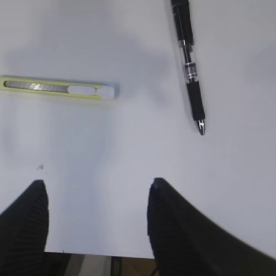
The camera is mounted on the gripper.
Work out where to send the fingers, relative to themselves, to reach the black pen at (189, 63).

Right: 9.5 cm, up: 1.5 cm, forward: 17.7 cm

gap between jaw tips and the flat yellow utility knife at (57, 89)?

19.1 cm

